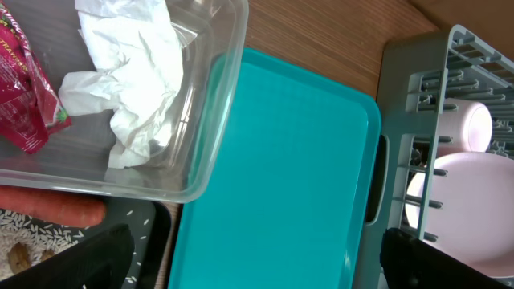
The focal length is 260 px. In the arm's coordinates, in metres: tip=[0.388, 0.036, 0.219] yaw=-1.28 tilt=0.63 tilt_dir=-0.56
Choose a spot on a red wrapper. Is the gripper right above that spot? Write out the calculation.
Red wrapper: pixel (34, 117)
Spot straight below the gripper: (162, 165)
Error right in the picture ≈ -0.104 m
Error up in the picture ≈ 0.049 m
Picture right, in the arm's axes = (cos(yaw), sin(yaw)) = (cos(-1.28), sin(-1.28)) = (0.287, -0.958)
Picture up, in the arm's axes = (-sin(yaw), cos(yaw)) = (0.958, 0.287)
Move = error right · picture right + error up · picture up = -0.104 · (0.287, -0.958) + 0.049 · (0.958, 0.287) = (0.017, 0.114) m
Target = tip + move = (0.388, 0.036) + (0.017, 0.114) = (0.405, 0.150) m
Length of the move = √(0.017² + 0.114²) = 0.115 m
Lined up (within 0.02 m)? 0.115 ≥ 0.02, so no
